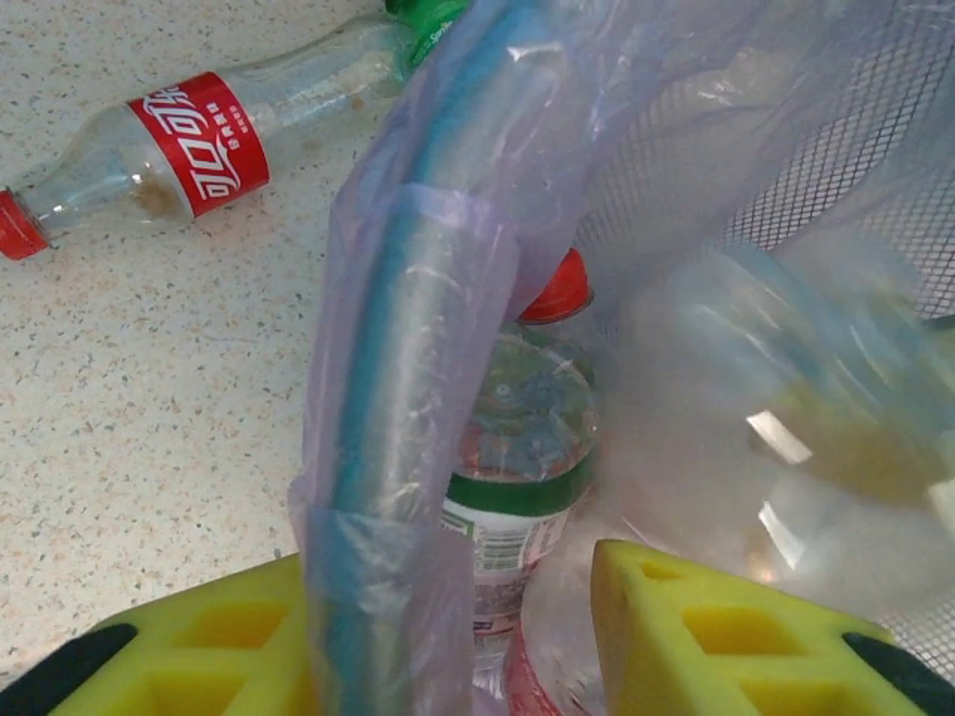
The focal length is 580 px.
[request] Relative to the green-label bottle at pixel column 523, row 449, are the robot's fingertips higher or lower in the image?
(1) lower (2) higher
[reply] 1
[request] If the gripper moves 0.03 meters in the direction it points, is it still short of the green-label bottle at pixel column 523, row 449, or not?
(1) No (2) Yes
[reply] 2
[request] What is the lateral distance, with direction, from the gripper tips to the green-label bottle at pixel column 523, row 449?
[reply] Right 0.009 meters
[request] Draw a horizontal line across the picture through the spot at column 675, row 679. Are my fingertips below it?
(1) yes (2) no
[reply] 2
